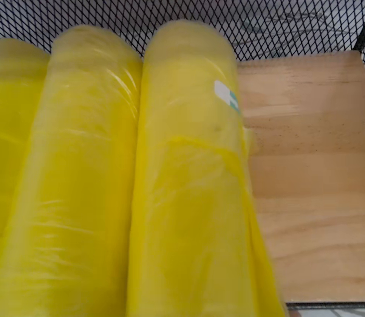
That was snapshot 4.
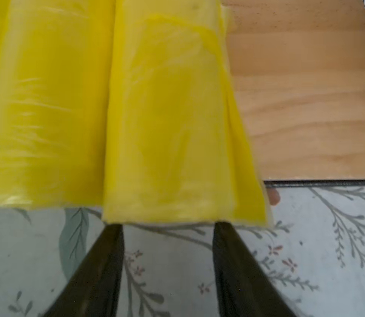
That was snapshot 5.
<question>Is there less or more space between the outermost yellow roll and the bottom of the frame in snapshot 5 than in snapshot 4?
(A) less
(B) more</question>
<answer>B</answer>
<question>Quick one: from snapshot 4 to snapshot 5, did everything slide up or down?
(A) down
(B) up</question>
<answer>B</answer>
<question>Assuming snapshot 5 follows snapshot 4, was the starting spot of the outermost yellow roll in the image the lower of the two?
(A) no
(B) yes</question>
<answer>B</answer>
